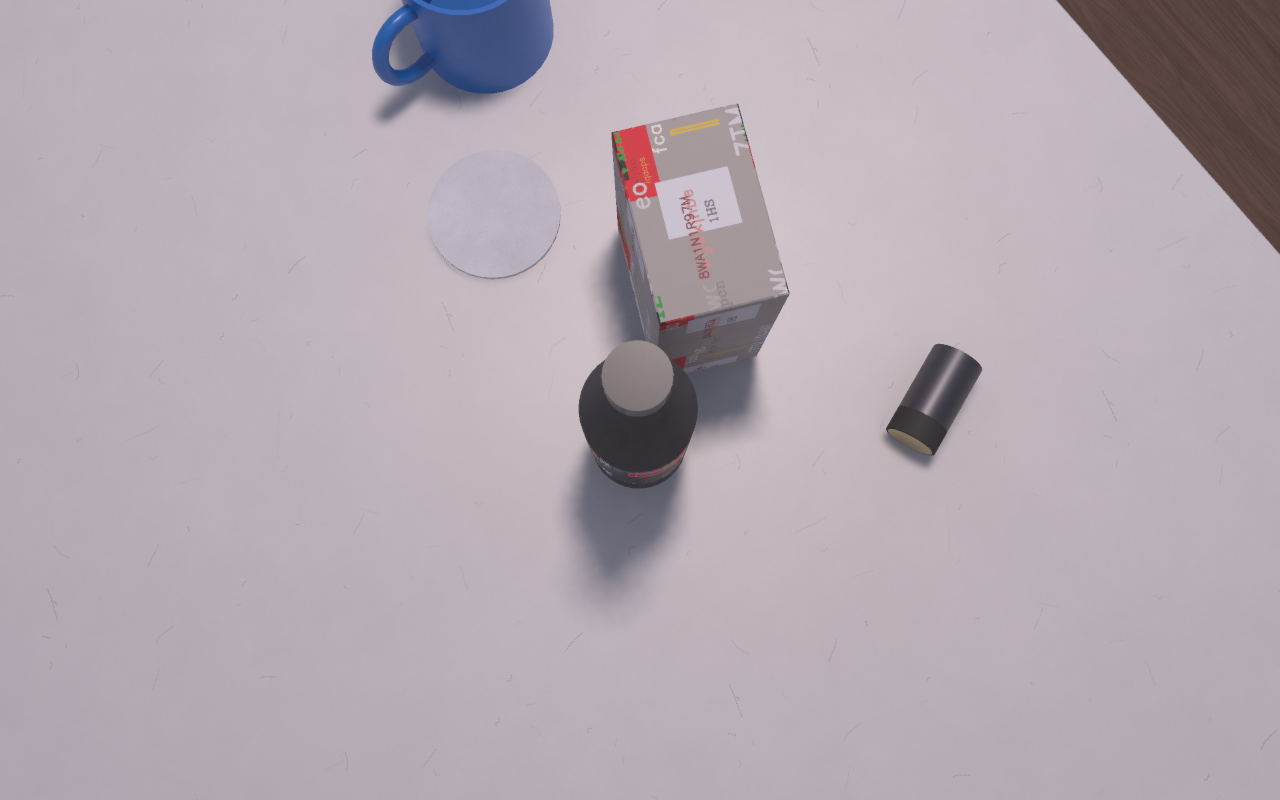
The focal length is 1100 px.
- Give the depth of the battery at (934, 399) relative to the camera.
A: 0.657 m
B: 0.310 m
C: 0.213 m
D: 0.452 m
- A
- How far does the box at (697, 237) lie from the point of view of this shot?
A: 1.042 m
B: 0.541 m
- B
- I want to know how far the mug at (469, 42) is from the camera.
A: 0.301 m
B: 0.652 m
C: 0.443 m
- B
- Tell me the distance from the viewpoint to the coaster at (494, 214).
A: 0.309 m
B: 0.466 m
C: 0.705 m
D: 0.204 m
- C
- please estimate depth for the spot at pixel (10, 391)
A: 0.435 m
B: 0.692 m
C: 1.101 m
D: 1.751 m
- B
- Can you estimate how far the coaster at (494, 214) is from the mug at (469, 42)?
A: 0.108 m
B: 0.190 m
- A
